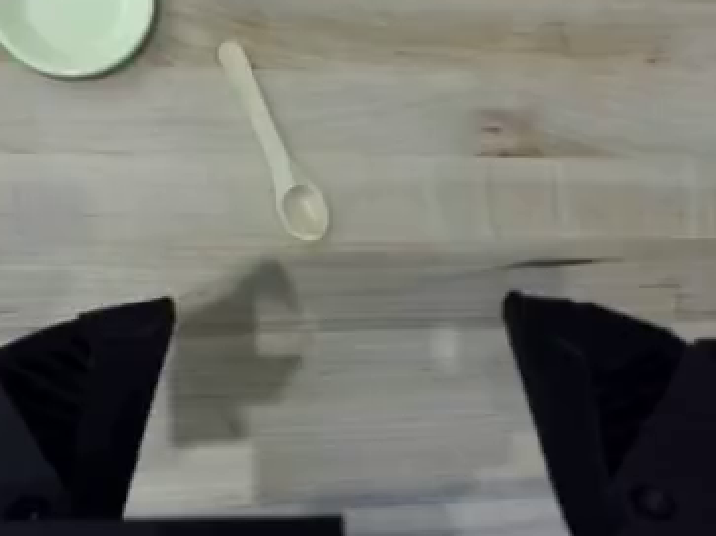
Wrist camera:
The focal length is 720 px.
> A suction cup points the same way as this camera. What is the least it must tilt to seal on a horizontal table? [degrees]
12
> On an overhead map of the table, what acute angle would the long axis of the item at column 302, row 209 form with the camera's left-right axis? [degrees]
61
